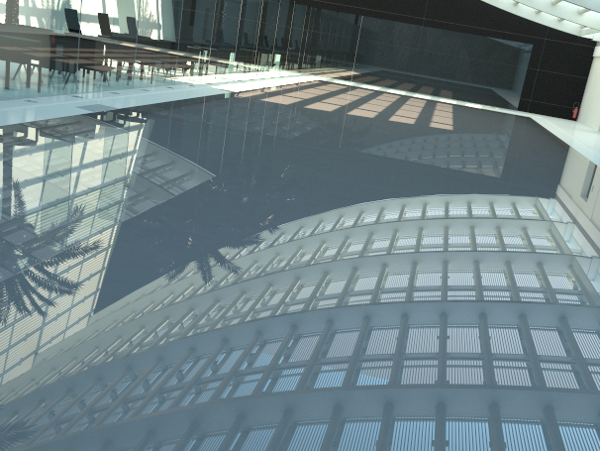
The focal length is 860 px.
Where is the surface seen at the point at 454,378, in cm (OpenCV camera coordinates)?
(84, 82, 463)

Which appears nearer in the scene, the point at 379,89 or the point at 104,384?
the point at 104,384

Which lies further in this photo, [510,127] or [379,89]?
[379,89]

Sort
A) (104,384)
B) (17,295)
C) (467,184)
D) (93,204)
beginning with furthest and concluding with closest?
(467,184) → (93,204) → (17,295) → (104,384)

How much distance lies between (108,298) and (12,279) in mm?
590

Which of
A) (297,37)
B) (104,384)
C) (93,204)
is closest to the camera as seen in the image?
(104,384)

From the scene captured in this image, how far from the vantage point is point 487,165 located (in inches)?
614

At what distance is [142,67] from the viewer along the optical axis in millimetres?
18457

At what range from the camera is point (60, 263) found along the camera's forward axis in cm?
555

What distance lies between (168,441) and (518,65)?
35773 millimetres

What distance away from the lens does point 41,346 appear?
4134 millimetres

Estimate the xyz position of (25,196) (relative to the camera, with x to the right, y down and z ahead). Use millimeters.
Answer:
(-2262, -225, 7242)

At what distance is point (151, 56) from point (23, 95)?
586 cm

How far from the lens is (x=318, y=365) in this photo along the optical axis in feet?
14.7

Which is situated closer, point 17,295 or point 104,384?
point 104,384

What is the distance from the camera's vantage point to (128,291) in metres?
5.20

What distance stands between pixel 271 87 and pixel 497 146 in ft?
29.4

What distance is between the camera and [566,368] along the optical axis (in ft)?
16.8

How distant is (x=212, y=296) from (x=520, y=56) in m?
33.8

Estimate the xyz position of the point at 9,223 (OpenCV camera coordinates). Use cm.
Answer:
(-210, -1, 632)

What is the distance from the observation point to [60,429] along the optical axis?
332 cm

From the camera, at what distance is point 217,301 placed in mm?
5287

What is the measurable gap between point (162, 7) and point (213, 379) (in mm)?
16150
